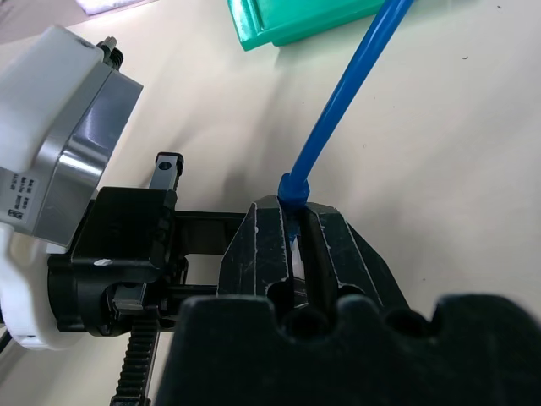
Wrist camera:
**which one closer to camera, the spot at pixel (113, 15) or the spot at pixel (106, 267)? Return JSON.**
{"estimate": "spot at pixel (106, 267)"}

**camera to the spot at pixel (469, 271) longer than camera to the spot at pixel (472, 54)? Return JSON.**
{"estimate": false}

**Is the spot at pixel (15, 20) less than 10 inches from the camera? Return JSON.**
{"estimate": false}

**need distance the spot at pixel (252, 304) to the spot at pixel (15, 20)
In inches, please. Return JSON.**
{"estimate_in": 23.5}

